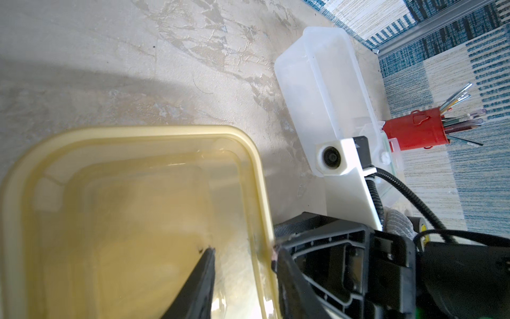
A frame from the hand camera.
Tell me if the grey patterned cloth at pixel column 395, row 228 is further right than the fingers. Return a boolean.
True
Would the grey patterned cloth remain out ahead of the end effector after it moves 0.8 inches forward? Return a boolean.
True
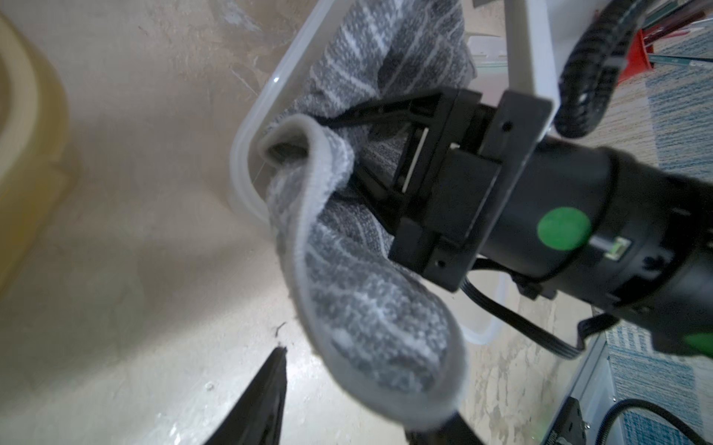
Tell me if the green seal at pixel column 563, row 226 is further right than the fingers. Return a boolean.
True
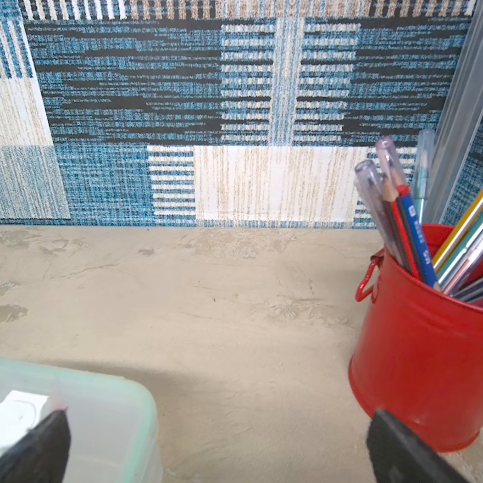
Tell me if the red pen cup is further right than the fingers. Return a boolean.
True
